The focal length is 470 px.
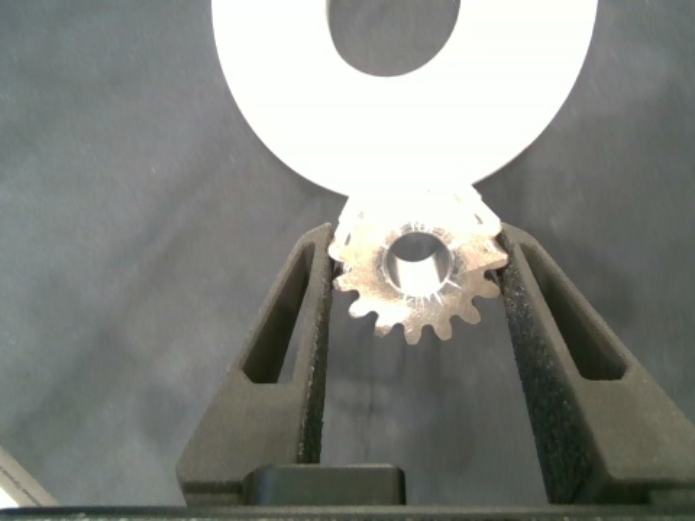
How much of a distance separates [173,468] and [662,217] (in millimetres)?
248

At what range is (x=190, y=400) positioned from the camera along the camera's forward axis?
230 millimetres

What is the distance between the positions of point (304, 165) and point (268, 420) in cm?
13.2

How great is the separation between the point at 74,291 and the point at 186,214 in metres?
0.074

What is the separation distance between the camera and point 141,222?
216 mm

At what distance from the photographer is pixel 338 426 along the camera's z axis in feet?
0.702

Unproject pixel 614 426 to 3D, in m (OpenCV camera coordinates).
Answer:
(0.039, 0.024, 0.067)

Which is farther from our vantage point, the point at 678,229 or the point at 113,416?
the point at 113,416

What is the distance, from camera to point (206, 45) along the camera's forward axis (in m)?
0.193

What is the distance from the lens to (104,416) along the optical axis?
0.245 m

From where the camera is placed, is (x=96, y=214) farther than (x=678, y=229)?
Yes

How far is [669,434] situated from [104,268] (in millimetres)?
228

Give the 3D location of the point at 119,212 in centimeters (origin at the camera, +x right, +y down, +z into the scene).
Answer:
(-10.3, -2.2, 21.8)

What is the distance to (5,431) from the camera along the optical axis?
263 mm

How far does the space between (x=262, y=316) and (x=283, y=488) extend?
37mm

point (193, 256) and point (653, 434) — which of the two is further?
point (193, 256)

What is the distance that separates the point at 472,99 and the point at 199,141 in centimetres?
11.3

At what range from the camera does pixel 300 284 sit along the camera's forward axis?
103 millimetres

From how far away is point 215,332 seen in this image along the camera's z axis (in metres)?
0.219

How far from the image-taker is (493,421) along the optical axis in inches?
7.74

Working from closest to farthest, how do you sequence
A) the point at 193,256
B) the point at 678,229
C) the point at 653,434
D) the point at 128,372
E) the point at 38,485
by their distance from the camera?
the point at 653,434 → the point at 678,229 → the point at 193,256 → the point at 128,372 → the point at 38,485

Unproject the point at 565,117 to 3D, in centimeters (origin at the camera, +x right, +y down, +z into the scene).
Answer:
(7.9, -5.2, 16.6)

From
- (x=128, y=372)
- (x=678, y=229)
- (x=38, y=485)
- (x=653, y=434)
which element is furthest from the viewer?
(x=38, y=485)
